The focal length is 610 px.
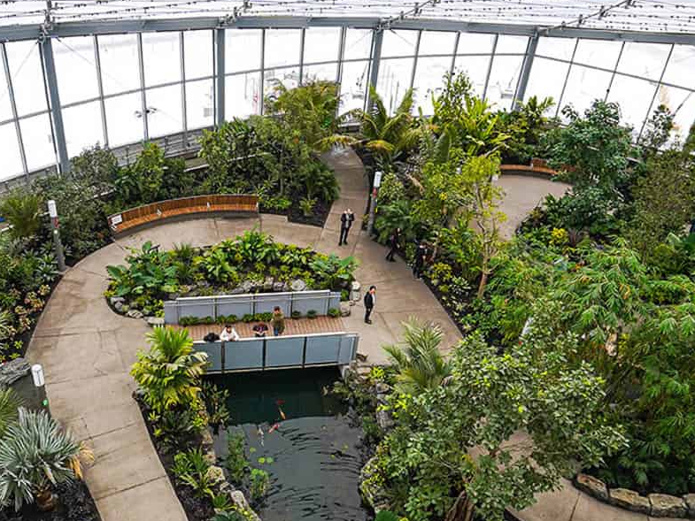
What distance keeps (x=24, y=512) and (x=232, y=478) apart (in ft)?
10.4

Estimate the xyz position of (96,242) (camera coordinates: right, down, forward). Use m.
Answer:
(-6.42, -0.45, 14.91)

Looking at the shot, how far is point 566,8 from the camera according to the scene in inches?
743

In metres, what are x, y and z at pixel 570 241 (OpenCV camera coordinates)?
(5.72, -0.44, 17.23)

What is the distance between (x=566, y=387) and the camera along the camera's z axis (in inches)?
289

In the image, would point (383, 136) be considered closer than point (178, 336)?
No

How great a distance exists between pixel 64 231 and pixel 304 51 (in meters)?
11.7

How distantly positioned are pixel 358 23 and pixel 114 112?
30.2 feet

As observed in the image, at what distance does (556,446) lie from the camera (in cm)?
762

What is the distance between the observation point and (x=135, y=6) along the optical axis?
45.5ft

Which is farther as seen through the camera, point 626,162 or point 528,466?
point 626,162

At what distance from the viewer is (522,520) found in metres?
9.52

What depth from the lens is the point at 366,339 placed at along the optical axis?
42.5ft

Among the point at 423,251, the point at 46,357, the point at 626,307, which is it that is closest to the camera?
the point at 626,307

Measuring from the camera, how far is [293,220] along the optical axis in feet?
57.0

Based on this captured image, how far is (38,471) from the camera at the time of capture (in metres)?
8.18

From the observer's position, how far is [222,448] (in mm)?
10281

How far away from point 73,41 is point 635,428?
16330 millimetres

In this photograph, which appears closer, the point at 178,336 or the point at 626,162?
the point at 178,336

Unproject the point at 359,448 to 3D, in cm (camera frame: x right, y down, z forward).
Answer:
(16, 330, 1074)

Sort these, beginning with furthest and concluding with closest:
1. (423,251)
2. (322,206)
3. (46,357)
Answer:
1. (322,206)
2. (423,251)
3. (46,357)

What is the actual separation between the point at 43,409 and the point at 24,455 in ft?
3.65

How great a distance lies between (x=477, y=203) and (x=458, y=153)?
1.68 meters
